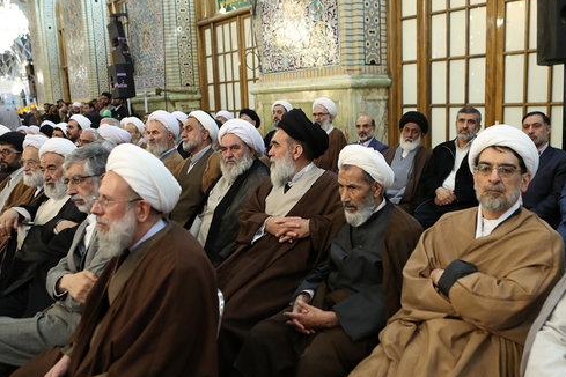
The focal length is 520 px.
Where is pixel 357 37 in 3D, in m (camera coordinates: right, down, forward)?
(0.81, -1.66, 5.75)

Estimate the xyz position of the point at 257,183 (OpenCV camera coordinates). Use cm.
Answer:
(-17, -3, 351)

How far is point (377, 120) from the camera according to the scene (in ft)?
19.8

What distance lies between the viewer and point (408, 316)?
6.66 feet

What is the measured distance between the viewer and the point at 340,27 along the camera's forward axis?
577cm

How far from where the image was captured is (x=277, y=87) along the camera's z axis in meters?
6.78

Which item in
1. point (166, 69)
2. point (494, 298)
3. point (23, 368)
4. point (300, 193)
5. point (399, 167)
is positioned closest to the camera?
point (494, 298)

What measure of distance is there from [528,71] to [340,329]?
371 cm

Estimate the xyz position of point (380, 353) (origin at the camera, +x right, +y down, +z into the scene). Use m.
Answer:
(0.38, 0.64, 2.02)

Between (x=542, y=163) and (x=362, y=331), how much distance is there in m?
2.20

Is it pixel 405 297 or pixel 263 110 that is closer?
pixel 405 297

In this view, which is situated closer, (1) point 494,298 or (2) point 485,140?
(1) point 494,298

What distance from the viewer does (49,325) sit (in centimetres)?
239

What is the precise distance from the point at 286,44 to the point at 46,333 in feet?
16.5

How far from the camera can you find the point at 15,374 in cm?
210

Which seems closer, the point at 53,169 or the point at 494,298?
the point at 494,298

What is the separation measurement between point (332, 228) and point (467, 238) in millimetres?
832

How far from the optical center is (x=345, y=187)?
96.9 inches

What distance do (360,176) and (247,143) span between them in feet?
4.26

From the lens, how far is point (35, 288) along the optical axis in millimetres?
2808

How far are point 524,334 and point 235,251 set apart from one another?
1681 mm

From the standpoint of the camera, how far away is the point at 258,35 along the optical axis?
7243 mm

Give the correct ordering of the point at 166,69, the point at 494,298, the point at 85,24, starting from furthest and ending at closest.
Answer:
the point at 85,24
the point at 166,69
the point at 494,298
